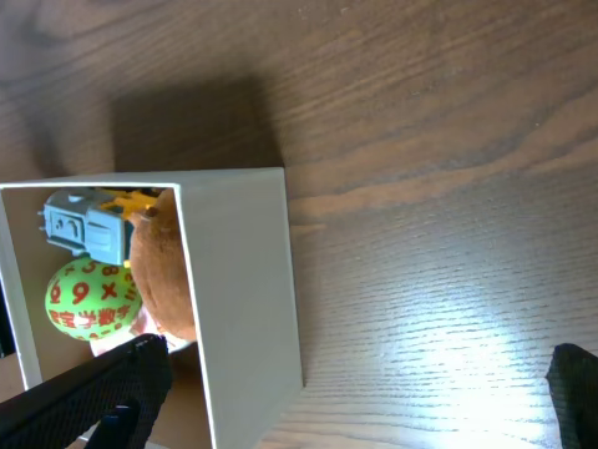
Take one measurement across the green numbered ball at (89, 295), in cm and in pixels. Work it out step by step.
Actual size ≈ 6.1 cm
Edge pixels: (76, 259), (105, 335)
Size in the image = √((105 − 76)² + (335 − 259)²) = 81 px
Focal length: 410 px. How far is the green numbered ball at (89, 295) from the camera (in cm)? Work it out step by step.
Depth = focal length × actual size / size in the image = 410 × 6.1 / 81 = 30.9 cm
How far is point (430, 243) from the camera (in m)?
0.270
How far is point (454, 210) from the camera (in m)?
0.260
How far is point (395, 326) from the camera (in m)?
0.291
